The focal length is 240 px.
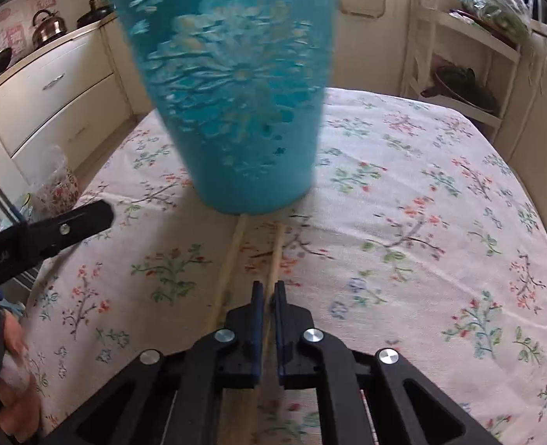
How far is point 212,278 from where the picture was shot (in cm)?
13.6

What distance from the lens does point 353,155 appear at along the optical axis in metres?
0.20

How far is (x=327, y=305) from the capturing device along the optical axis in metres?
0.12

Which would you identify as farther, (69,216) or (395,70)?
(395,70)

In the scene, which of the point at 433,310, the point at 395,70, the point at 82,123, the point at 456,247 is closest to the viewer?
the point at 433,310

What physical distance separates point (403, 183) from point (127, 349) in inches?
9.11

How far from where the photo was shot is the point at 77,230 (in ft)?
0.32

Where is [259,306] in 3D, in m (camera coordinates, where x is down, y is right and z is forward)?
(0.036, -0.006, 0.098)

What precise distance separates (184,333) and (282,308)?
0.06 meters

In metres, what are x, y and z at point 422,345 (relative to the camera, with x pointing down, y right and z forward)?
(0.066, 0.081, 0.099)

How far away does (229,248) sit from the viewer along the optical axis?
5.87 inches

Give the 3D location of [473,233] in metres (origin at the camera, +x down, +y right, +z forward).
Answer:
(0.007, 0.158, 0.139)

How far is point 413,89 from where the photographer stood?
664mm

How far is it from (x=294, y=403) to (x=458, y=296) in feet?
0.38

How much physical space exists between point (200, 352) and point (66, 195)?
101.1cm

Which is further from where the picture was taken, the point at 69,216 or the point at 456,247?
the point at 456,247

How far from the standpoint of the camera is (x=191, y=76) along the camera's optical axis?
0.08 m

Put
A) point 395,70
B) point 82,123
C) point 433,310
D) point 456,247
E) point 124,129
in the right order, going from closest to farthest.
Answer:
point 433,310 → point 456,247 → point 395,70 → point 82,123 → point 124,129

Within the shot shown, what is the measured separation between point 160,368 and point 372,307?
0.11m

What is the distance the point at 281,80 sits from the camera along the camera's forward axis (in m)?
0.09

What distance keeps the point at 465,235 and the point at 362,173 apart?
0.10 m

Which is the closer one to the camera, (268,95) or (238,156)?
(268,95)

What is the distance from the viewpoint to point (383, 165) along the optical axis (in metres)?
0.19
